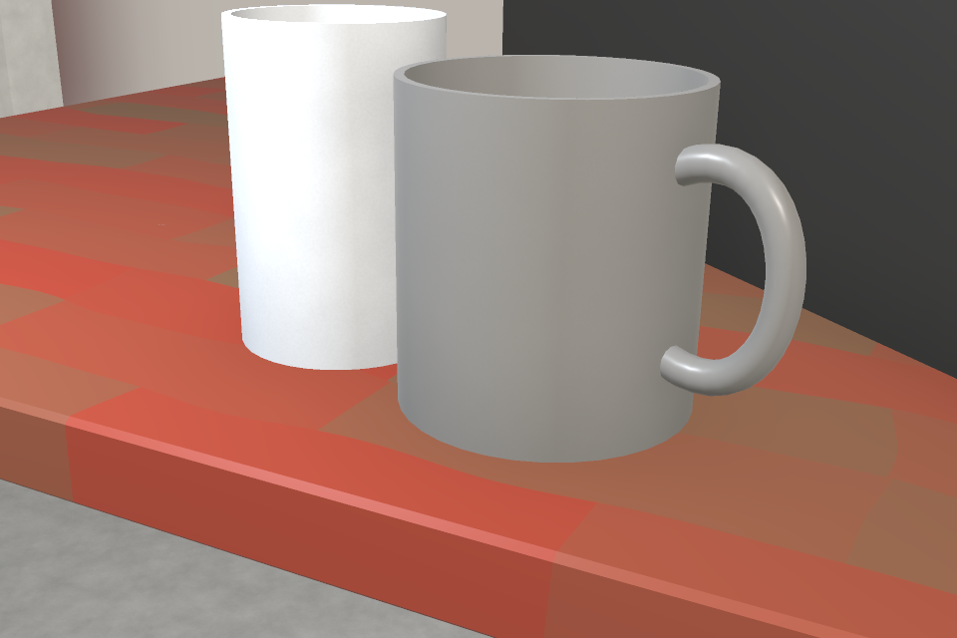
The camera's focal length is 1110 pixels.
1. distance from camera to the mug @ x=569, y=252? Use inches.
Roughly 11.2 in
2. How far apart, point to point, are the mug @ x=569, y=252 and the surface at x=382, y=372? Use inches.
Roughly 4.0 in
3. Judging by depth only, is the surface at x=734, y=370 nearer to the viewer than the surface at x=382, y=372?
Yes
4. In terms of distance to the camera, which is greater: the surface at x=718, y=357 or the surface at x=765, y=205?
The surface at x=718, y=357
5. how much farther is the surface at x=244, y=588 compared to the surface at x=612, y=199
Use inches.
Roughly 63.4 in
